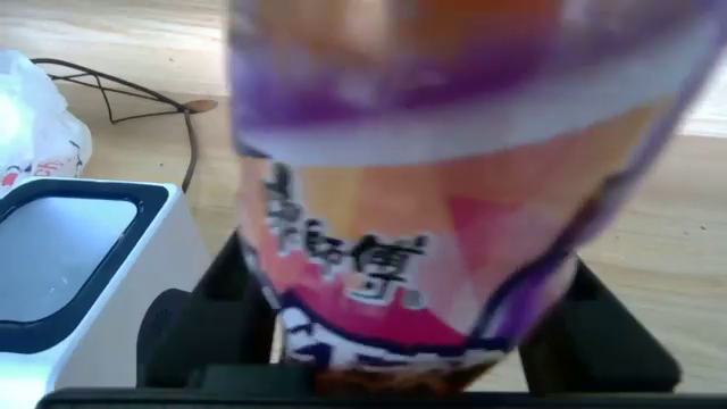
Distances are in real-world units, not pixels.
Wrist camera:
need distance the point at (678, 288) to the point at (243, 290)
Tell me briefly.
Answer:
Somewhere around 27.0 centimetres.
need distance the point at (126, 40) to the point at (98, 340)
Tell me briefly.
Answer:
Somewhere around 46.3 centimetres.
need distance the point at (627, 230) to the point at (600, 255)
Tell me briefly.
Answer:
Somewhere around 4.2 centimetres.
Along the optical axis, what's the offset from the point at (98, 340) to the point at (126, 40)? Tell me briefly.
Answer:
32.7 centimetres farther.
Range to the point at (600, 255)? Answer in a sentence.
Answer:
The point at (600, 255) sits about 25.5 centimetres away.
What's the depth to the point at (678, 288)? Answer in a sentence.
Answer:
It's 23.2 centimetres away.
The point at (656, 243) vs the point at (243, 290), which is nearer the lens? Tell me briefly.
Answer:
the point at (243, 290)
